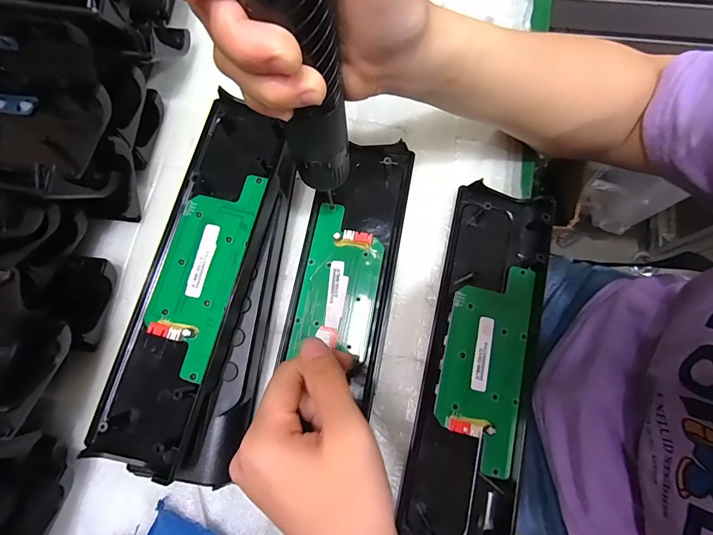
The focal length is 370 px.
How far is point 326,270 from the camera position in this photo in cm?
27.2

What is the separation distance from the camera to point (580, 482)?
331mm

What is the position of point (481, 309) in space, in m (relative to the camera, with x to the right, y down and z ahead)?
(0.087, 0.029, 0.256)

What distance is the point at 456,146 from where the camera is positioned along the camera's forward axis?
299 millimetres

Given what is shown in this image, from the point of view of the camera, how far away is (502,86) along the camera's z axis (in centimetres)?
21.9

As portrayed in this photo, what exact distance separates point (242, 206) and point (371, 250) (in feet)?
0.313

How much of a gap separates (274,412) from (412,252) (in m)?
0.154

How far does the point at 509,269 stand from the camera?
26.7cm

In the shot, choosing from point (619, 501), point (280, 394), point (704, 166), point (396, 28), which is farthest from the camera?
point (619, 501)

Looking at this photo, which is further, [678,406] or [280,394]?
[678,406]

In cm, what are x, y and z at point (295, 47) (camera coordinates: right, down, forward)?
(-2.3, -8.2, 13.7)

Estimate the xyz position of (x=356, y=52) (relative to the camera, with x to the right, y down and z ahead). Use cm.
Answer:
(0.0, -9.6, 16.4)

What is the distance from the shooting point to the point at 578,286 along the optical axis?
423 millimetres

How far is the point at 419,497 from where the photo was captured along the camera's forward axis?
23.6 cm

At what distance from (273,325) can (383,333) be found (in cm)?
8.3

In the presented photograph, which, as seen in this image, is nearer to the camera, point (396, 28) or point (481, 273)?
point (396, 28)

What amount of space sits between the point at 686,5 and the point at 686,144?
0.731 ft

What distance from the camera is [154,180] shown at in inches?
12.30

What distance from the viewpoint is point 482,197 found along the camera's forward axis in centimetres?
28.1

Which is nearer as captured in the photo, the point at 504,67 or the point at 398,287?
the point at 504,67

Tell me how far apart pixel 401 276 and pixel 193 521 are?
213 millimetres

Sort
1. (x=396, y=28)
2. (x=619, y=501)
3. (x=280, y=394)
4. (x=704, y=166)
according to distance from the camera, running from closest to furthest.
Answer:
(x=396, y=28)
(x=280, y=394)
(x=704, y=166)
(x=619, y=501)

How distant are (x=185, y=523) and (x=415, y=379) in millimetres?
174
